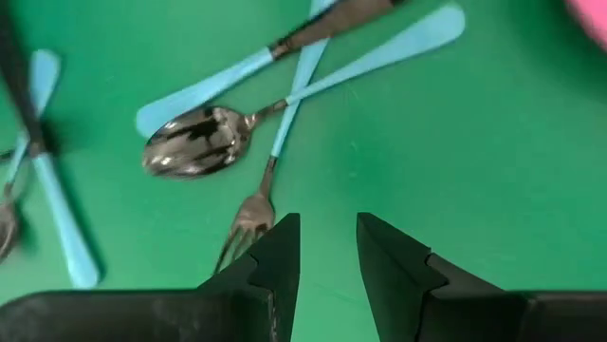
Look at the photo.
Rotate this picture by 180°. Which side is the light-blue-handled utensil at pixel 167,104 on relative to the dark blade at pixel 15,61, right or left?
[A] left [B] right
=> [A] left
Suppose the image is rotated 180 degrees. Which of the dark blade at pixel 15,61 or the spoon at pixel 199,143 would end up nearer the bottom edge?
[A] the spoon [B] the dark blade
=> [B] the dark blade
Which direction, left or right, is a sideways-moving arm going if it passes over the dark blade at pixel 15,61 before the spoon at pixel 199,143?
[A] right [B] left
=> [A] right
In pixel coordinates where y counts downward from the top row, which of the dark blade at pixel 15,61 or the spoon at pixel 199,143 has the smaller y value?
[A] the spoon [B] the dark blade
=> [B] the dark blade
